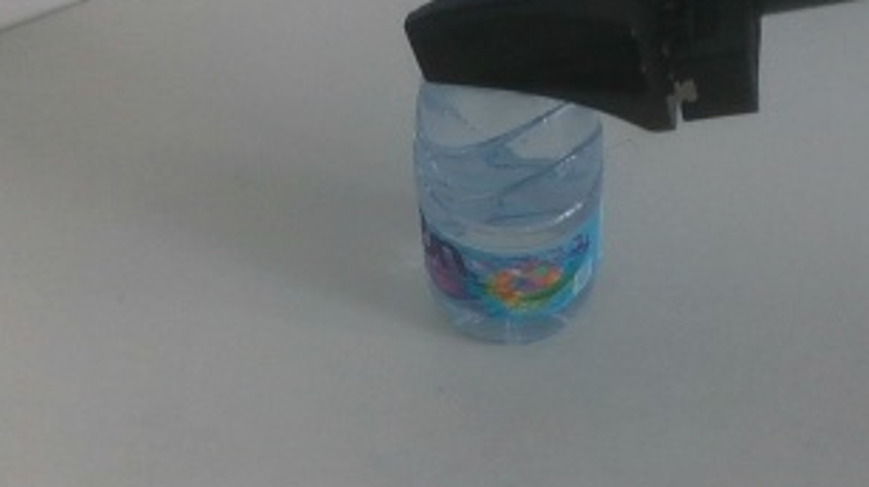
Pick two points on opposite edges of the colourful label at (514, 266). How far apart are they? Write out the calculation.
Physical size ≈ 6.1 cm
Edge pixels: (426, 268), (596, 265)
Size in pixels = √((596 - 426)² + (268 - 265)²) = 170 px
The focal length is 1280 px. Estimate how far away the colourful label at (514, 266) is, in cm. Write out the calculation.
Depth = focal length × physical size / size in pixels = 1280 × 6.1 / 170 = 45.9 cm
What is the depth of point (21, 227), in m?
0.531
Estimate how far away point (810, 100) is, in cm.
55.2
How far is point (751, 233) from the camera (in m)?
0.510
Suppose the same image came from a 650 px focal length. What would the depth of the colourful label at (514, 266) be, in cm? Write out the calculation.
Depth = focal length × physical size / size in pixels = 650 × 6.1 / 170 = 23.3 cm
